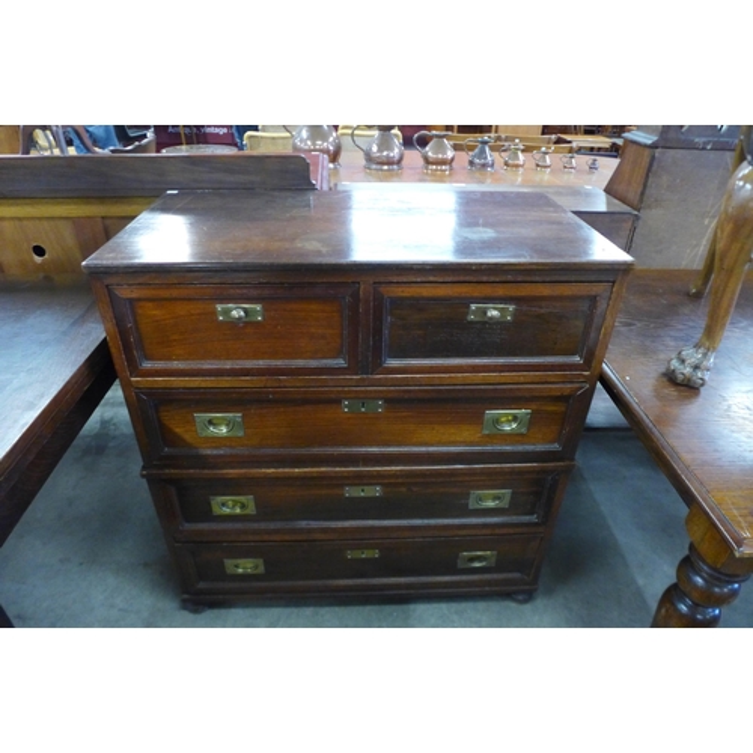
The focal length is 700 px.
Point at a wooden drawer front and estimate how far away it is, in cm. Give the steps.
Position in the image: (359, 432)
Edges: (148, 426), (582, 414)
Apparent size = sqrt((582 - 148)^2 + (426 - 414)^2) = 434 px
Physical size: about 82.8 cm
Distance from the camera = focal length * physical size / apparent size = 700 * 82.8 / 434 = 133.5 cm
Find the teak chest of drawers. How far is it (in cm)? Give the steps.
Position in the image: (356, 383)
Edges: (125, 387), (595, 378)
Apparent size = sqrt((595 - 125)^2 + (387 - 378)^2) = 470 px
Physical size: about 87.1 cm
Distance from the camera = focal length * physical size / apparent size = 700 * 87.1 / 470 = 129.7 cm
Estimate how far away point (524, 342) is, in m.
1.231
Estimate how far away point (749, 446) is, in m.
1.136
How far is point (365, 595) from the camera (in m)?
1.655
